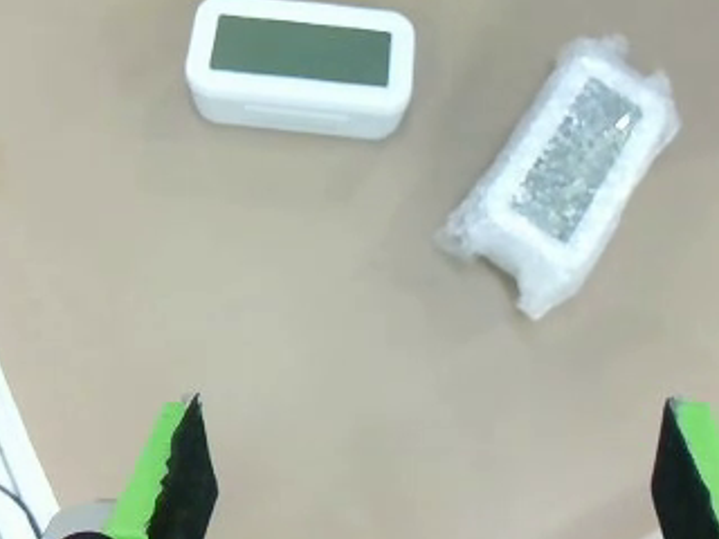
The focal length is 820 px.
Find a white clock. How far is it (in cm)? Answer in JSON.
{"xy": [302, 64], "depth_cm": 48.2}
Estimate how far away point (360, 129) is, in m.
0.504
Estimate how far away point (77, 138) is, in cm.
49.9
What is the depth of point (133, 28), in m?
0.529
